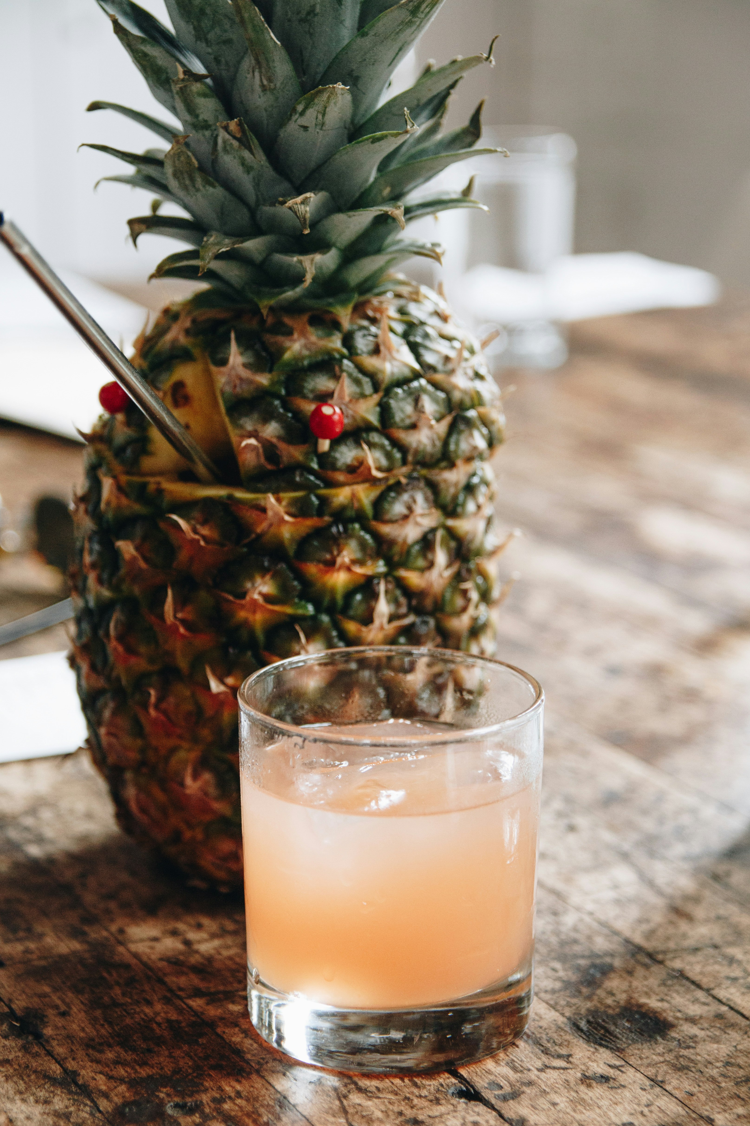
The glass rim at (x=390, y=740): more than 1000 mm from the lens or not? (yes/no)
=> no
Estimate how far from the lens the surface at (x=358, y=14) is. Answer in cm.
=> 54 cm
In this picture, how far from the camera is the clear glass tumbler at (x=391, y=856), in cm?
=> 47 cm
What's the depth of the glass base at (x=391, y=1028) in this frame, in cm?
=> 48 cm
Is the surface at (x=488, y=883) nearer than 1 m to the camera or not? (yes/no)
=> yes
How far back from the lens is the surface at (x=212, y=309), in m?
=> 0.57 m
